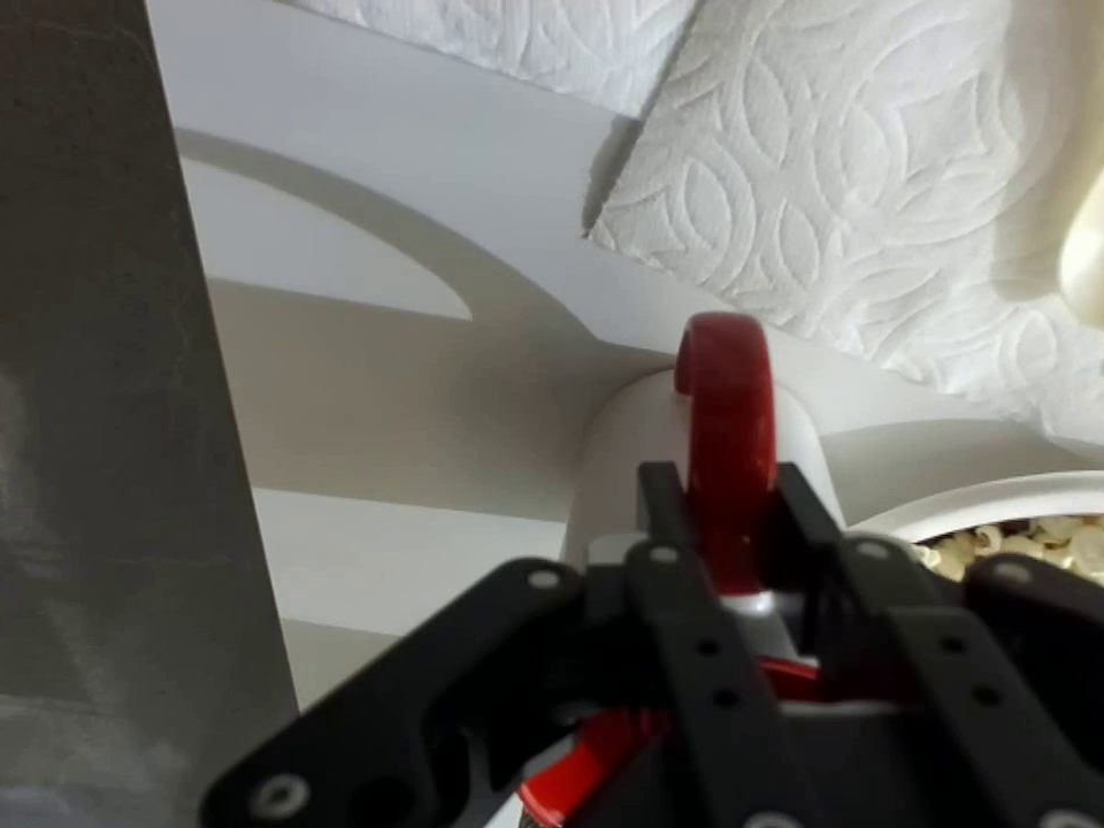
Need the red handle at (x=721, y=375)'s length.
My estimate is 5.5 centimetres.
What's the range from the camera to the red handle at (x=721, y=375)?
About 16.0 centimetres.
